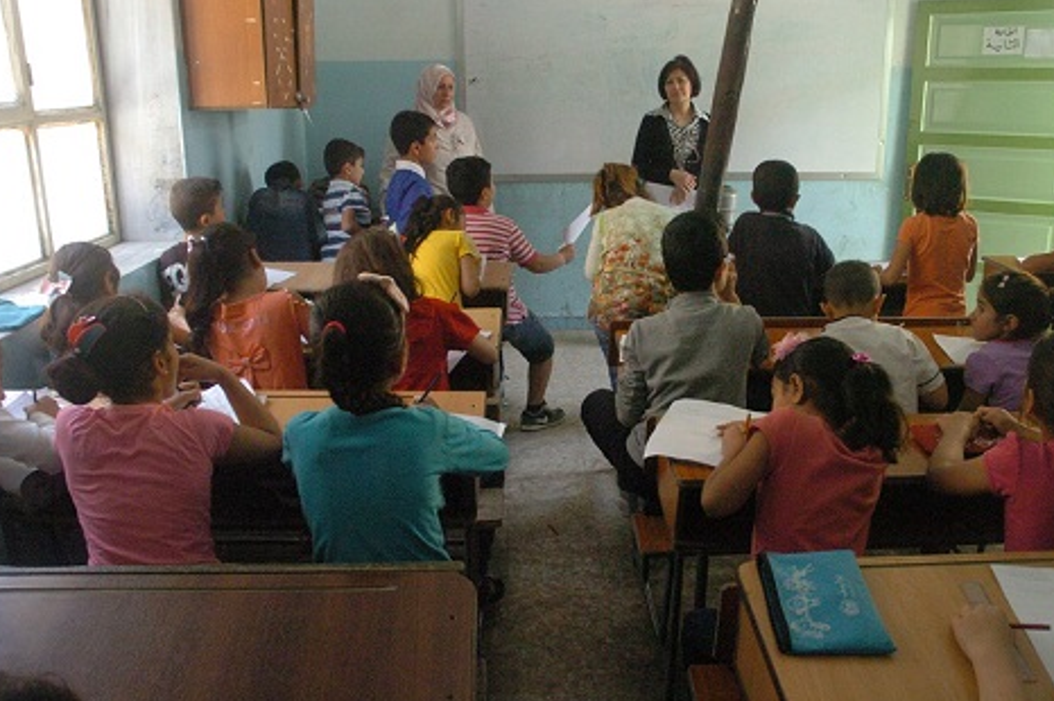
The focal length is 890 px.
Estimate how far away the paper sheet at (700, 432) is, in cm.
186.3
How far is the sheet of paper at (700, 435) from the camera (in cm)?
186.3
